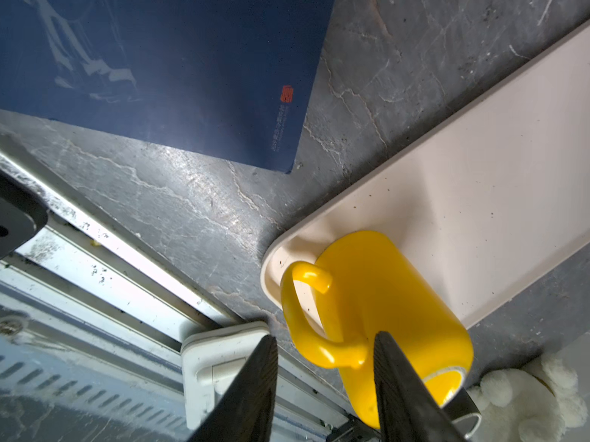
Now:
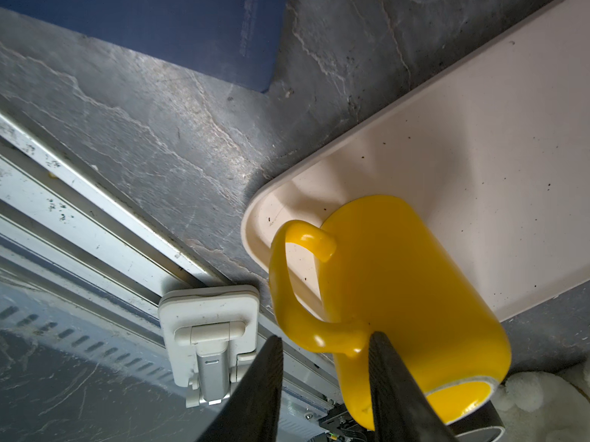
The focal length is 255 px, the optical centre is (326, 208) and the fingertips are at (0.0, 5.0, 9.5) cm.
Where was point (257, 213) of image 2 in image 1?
[271, 258]
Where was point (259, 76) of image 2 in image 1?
[285, 163]
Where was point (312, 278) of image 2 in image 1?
[313, 309]
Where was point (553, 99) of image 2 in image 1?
[487, 155]
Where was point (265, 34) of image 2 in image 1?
[289, 135]
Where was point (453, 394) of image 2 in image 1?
[434, 384]
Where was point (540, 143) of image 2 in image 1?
[481, 185]
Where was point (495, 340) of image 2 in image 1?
[459, 336]
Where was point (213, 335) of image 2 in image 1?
[232, 371]
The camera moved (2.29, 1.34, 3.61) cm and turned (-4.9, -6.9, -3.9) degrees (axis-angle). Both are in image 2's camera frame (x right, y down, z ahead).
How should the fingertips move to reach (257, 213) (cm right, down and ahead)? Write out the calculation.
Match in image 1: (271, 258)
Lens distortion: small
Corrected for the turn = (271, 258) rotated by (4.9, 6.9, 3.9) degrees = (301, 232)
Disparity in x = 301 - 257 = 44 px
Pixels from centre = 301 - 326 = -25 px
Depth = (focal length * move right - pixels from centre * move ahead) / disparity = (255 * 2.29 - (-25) * 3.61) / 44 = (583.95 - (-90.25)) / 44 = 674.2 / 44 = 15.3 cm
Right of the camera = (x - centre x) * depth / focal length = (257 - 326) * 15.3 / 255 = -4.1 cm
Down from the camera = (y - centre y) * depth / focal length = (213 - 208) * 15.3 / 255 = 0.3 cm
Offset = (right, down, depth) - fingertips = (-4.1, 0.3, 15.3) - (0.0, 5.0, 9.5) = (-4.1, -4.7, 5.8) cm
Would the fingertips close on that exact spot? no
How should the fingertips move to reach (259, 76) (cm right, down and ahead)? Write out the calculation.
Match in image 1: (285, 163)
Lens distortion: small
Corrected for the turn = (285, 163) rotated by (4.9, 6.9, 3.9) degrees = (319, 139)
Disparity in y = 139 - 76 = 63 px
Pixels from centre = 139 - 208 = -69 px
Depth = (focal length * move down - pixels from centre * move ahead) / disparity = (255 * 1.34 - (-69) * 3.61) / 63 = (341.7 - (-249.09)) / 63 = 590.79 / 63 = 9.4 cm
Right of the camera ~ -2.4 cm
Down from the camera ~ -4.6 cm
Offset = (right, down, depth) - fingertips = (-2.4, -4.6, 9.4) - (0.0, 5.0, 9.5) = (-2.4, -9.6, -0.1) cm
Would the fingertips close on that exact spot? no
